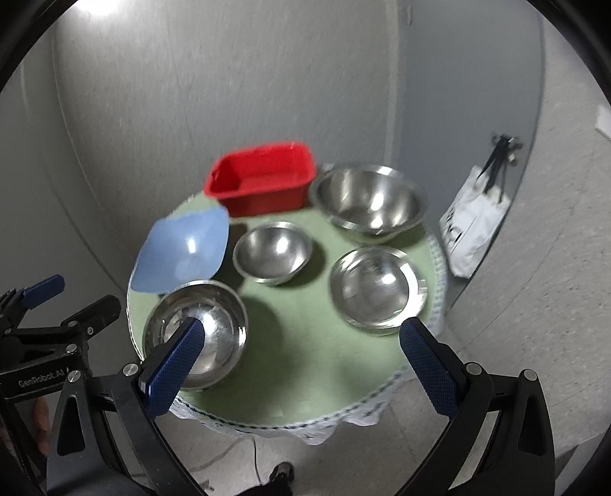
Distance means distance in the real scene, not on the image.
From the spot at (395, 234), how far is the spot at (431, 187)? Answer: 41.4 inches
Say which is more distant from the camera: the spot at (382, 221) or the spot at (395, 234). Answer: The spot at (382, 221)
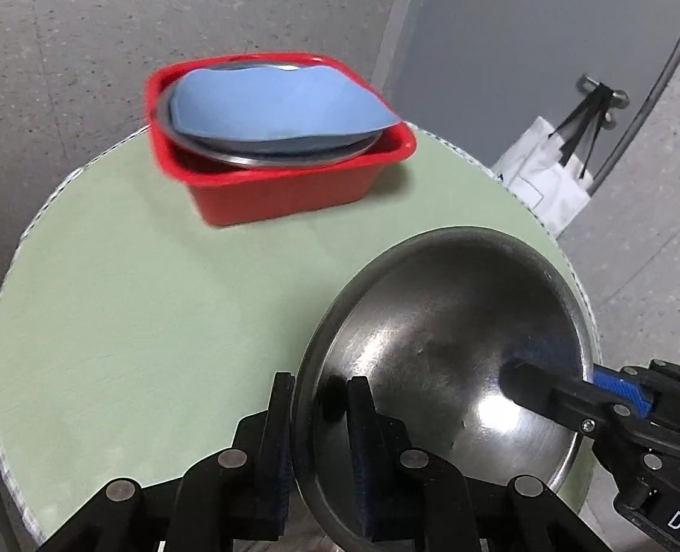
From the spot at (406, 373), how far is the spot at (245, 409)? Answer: 4.9 inches
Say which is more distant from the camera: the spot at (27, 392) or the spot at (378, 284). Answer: The spot at (27, 392)
